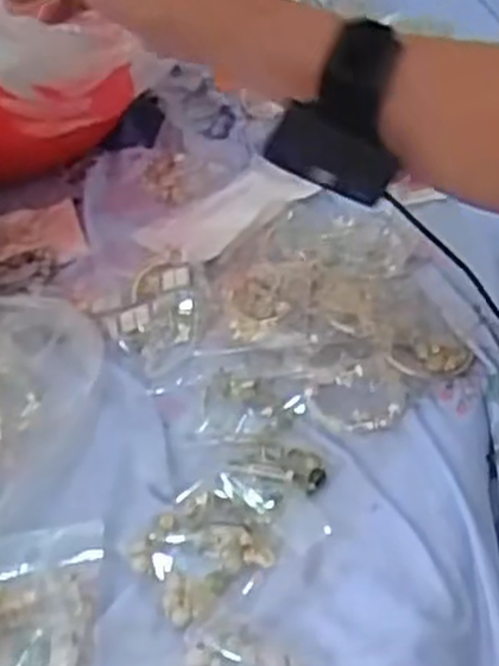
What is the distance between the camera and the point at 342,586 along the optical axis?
17.22 inches

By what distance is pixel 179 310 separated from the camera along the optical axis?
589 millimetres

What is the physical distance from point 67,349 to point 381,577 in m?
0.256

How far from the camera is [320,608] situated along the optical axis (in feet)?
1.416

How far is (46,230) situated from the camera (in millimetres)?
702

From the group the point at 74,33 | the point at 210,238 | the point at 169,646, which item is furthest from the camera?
the point at 210,238

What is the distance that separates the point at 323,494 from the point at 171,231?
266 millimetres

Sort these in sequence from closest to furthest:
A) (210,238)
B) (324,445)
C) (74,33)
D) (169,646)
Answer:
(169,646) < (324,445) < (74,33) < (210,238)

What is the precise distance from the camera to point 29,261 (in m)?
0.674

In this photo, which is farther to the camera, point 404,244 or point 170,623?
point 404,244

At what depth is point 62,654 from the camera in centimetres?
42.9

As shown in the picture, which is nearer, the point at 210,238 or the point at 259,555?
the point at 259,555

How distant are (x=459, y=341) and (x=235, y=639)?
22.5 centimetres

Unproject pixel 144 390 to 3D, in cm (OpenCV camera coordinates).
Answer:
(-6.2, 3.5, 55.9)

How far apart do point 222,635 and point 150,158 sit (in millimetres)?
439

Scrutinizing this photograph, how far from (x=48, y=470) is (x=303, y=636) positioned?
18.4 cm

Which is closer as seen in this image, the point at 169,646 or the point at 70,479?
the point at 169,646

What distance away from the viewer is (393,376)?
520 mm

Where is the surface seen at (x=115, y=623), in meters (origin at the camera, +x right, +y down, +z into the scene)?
(-0.062, 0.139, 0.444)

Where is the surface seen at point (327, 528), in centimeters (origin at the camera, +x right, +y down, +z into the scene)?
(4.1, 10.0, 45.8)

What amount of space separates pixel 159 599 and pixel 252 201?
308 mm

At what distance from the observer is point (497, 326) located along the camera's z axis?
550mm

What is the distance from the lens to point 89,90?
59.3 centimetres
